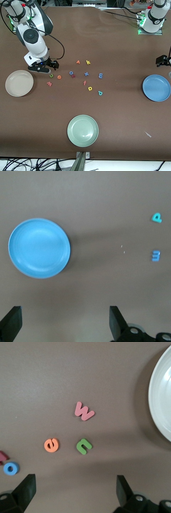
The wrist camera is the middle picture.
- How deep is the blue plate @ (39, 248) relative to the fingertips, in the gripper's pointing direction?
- Around 33.6 cm to go.
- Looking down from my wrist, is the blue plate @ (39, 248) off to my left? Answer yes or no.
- yes
